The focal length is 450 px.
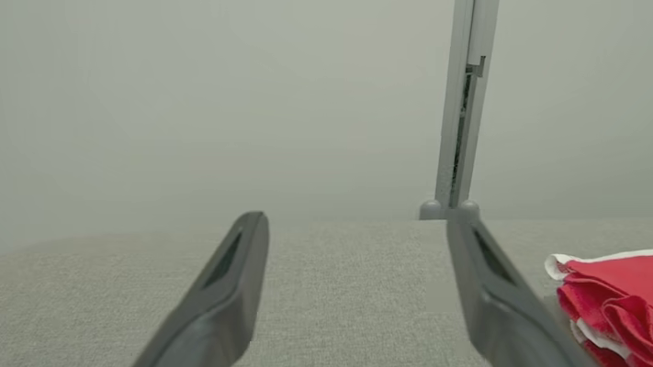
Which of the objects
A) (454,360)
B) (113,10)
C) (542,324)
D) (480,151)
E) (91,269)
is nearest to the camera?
(542,324)

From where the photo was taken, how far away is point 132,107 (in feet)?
2.50

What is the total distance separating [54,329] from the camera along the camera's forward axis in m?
0.33

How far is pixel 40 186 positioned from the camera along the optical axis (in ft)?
2.67

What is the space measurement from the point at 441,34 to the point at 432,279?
1.608 ft

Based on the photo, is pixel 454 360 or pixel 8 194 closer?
pixel 454 360

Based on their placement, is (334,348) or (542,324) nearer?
(542,324)

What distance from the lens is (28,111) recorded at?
76.2 centimetres

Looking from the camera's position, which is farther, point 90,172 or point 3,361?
point 90,172

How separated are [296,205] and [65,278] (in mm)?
467

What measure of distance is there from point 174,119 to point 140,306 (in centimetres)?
47.8

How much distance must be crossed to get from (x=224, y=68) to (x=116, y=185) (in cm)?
28.8

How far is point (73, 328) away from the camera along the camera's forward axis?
0.33 metres

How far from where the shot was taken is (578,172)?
81.9cm

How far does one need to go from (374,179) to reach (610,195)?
0.47 metres

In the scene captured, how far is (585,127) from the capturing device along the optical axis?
783mm

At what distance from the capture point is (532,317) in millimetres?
70

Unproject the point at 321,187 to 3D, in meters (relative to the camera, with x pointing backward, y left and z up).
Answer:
(-0.825, 0.008, -0.008)

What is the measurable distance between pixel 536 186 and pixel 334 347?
673 millimetres

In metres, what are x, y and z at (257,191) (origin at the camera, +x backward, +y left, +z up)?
(-0.825, 0.123, -0.014)

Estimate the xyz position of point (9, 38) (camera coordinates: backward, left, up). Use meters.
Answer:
(-0.716, 0.480, 0.221)

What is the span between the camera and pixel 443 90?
758 millimetres

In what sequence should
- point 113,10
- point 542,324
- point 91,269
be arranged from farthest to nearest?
1. point 113,10
2. point 91,269
3. point 542,324
